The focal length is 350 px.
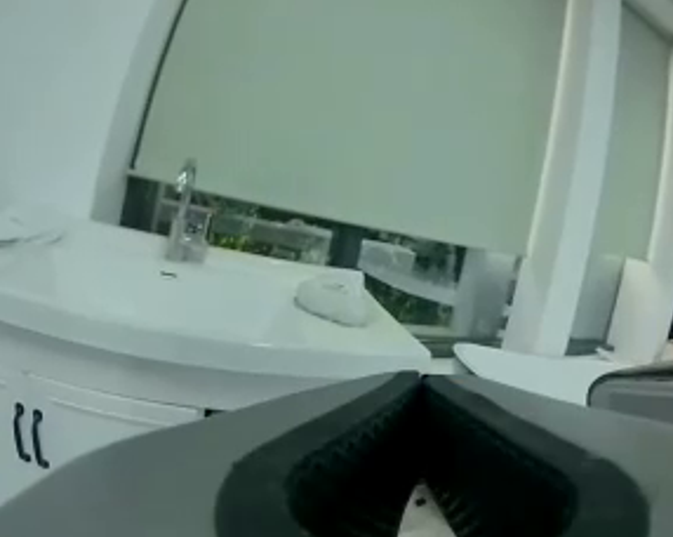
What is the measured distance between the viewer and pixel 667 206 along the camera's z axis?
5.140ft

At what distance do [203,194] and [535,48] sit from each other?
1.487 metres

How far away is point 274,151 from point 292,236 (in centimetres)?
69.3

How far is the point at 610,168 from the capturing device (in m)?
1.464

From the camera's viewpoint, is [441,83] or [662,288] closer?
[441,83]

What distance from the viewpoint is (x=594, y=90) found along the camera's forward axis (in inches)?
45.48

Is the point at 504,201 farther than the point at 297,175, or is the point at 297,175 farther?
the point at 504,201

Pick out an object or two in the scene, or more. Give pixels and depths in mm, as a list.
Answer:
- vanity [132,321]: 504 mm

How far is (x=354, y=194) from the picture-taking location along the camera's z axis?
1210mm

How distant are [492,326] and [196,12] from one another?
1.979m

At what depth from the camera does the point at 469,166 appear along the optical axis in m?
1.273

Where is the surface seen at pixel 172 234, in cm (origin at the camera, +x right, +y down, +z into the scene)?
(-41.6, -7.6, 89.5)

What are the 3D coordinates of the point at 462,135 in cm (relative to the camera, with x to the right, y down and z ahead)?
(47.7, -51.0, 123.8)

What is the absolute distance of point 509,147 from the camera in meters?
1.291

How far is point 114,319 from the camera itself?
0.494 m

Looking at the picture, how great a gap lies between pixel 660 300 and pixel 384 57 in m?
2.098

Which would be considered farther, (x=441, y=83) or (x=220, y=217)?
(x=220, y=217)

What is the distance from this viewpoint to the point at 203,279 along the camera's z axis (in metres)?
0.885
